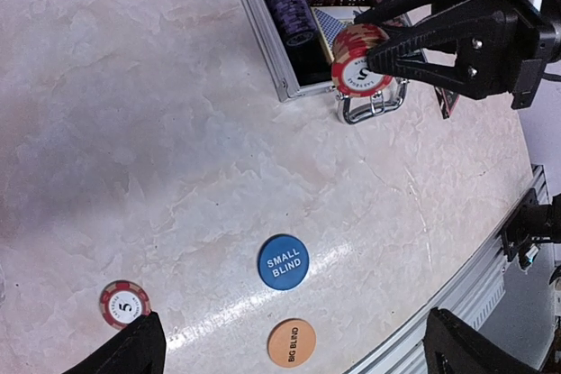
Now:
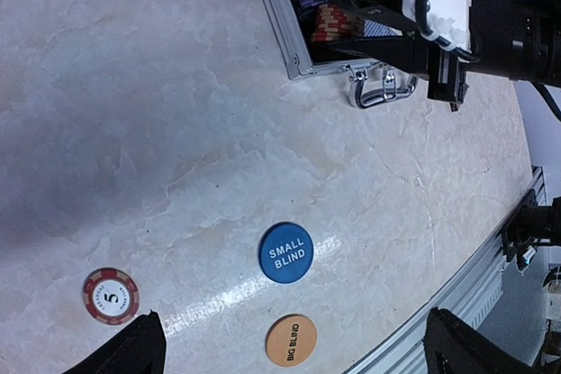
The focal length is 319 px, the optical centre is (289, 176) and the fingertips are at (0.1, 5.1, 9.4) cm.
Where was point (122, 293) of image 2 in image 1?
[135, 303]
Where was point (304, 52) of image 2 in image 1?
[292, 76]
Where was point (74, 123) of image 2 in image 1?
[85, 153]
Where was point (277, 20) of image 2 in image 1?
[266, 47]
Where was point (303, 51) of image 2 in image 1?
[291, 75]
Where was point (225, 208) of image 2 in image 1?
[225, 224]
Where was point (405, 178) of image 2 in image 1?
[397, 187]
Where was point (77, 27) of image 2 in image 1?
[83, 65]
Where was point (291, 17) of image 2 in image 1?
[277, 44]
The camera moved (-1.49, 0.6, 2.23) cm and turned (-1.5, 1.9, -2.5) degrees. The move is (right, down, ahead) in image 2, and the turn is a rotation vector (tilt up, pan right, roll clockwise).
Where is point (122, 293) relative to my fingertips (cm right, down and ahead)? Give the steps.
In image 1: (135, 303)
Lens distortion: too large to triangulate
Depth by eye ≈ 18.5 cm
Right of the camera ≈ -11.2 cm
Down from the camera ≈ 7.9 cm
From the fingertips = (right, down, depth) - fingertips = (-11.2, 7.9, 18.5) - (0.1, 5.1, 9.4) = (-11.3, 2.8, 9.1) cm
Would the fingertips close on that exact spot? no
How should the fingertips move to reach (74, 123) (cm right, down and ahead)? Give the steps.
In image 1: (85, 153)
Lens distortion: too large to triangulate
Depth by eye ≈ 17.7 cm
Right of the camera ≈ -14.3 cm
Down from the camera ≈ -3.6 cm
From the fingertips = (right, down, depth) - fingertips = (-14.3, -3.6, 17.7) - (0.1, 5.1, 9.4) = (-14.4, -8.7, 8.3) cm
Would the fingertips close on that exact spot? no
